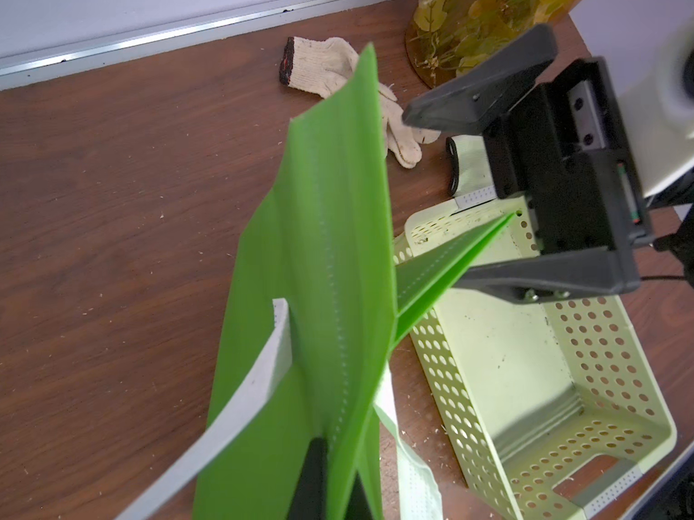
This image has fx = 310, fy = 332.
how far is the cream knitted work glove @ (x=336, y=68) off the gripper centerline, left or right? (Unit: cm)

2.2cm right

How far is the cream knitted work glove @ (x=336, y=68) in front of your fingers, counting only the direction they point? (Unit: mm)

389mm

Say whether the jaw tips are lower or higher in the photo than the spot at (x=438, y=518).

higher

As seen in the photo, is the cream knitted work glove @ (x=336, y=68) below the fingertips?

no

